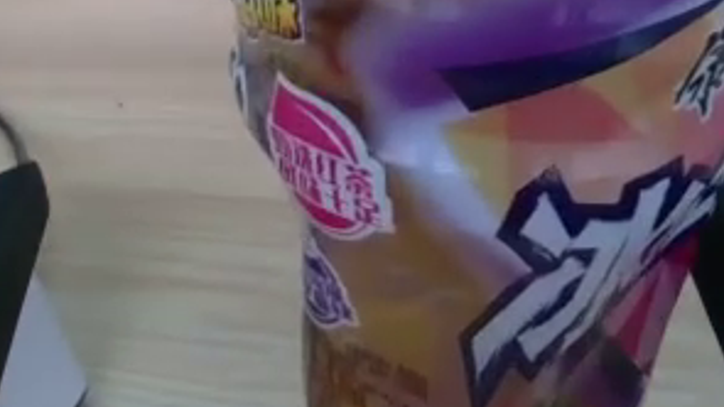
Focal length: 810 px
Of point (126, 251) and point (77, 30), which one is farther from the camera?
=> Point (77, 30).
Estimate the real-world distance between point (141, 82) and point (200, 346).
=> 152 mm.
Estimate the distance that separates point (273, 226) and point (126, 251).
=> 48 mm.
